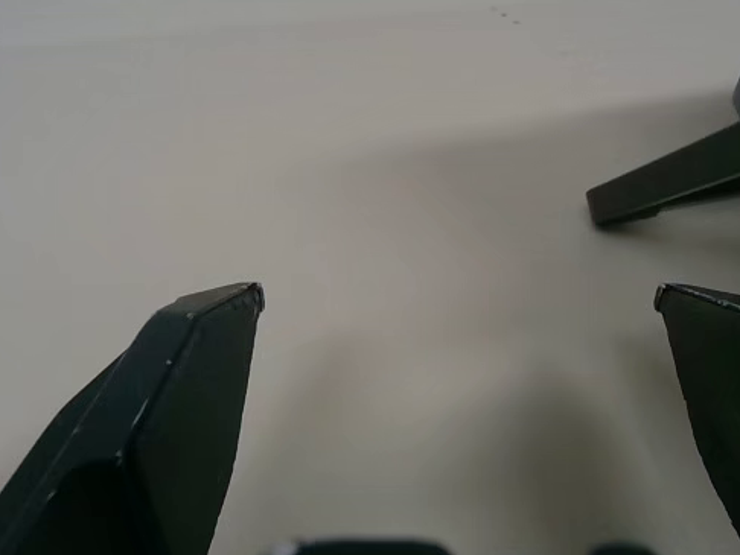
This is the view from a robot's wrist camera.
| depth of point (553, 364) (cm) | 13 |
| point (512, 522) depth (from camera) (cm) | 11 |
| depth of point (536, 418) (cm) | 12 |
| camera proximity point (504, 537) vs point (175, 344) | point (175, 344) |
